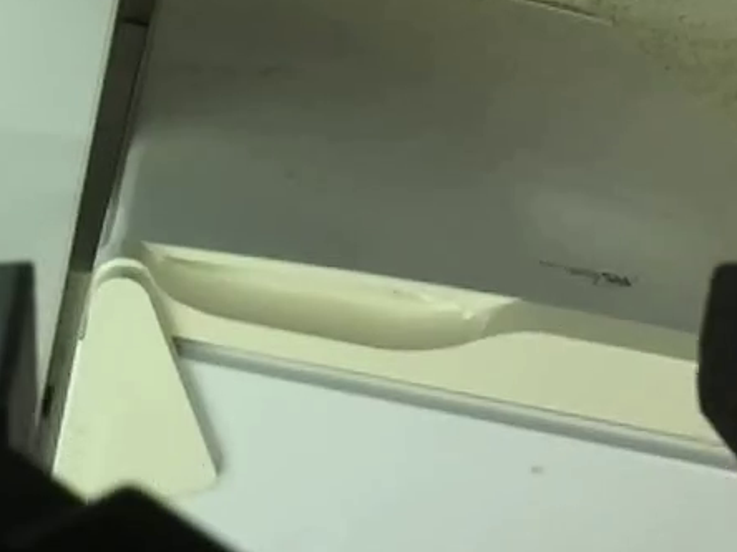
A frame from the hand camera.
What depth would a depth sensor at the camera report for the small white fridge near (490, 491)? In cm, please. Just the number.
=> 56.7
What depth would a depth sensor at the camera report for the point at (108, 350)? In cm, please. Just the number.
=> 50.8
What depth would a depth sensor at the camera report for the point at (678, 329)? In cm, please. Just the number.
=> 56.7
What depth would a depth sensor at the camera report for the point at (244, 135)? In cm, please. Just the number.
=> 69.6
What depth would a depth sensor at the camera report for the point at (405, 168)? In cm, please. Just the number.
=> 69.9
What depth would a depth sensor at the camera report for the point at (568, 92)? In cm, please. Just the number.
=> 95.6
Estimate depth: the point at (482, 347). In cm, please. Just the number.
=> 54.3
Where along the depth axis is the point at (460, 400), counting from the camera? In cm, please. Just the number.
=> 55.2
